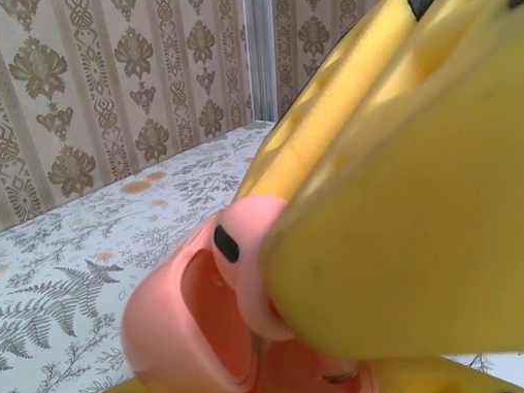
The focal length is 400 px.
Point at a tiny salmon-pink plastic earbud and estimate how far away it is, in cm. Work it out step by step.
Position in the image: (241, 229)
Edge pixels: (248, 197), (254, 331)
Span in the image = √((254 - 248)² + (331 - 197)²) = 134 px
Physical span ≈ 1.8 cm
Depth = focal length × physical span / span in the image = 400 × 1.8 / 134 = 5.4 cm
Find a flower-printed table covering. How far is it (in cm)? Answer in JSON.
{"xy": [54, 281], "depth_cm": 37.5}
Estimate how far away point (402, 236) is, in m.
0.036
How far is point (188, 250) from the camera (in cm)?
6.3
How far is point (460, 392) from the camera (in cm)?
6.8
